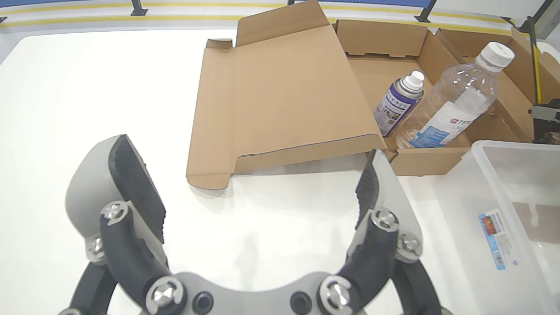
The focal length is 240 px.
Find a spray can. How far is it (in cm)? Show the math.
Pixel: (400, 105)
Edge pixels: (386, 90), (410, 111)
Apparent size = √((410 - 386)² + (111 - 90)²) = 32 px
Physical size ≈ 4.6 cm
Depth = focal length × physical size / apparent size = 240 × 4.6 / 32 = 34.5 cm
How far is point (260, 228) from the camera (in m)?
0.294
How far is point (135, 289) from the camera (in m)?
0.066
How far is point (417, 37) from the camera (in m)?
0.484
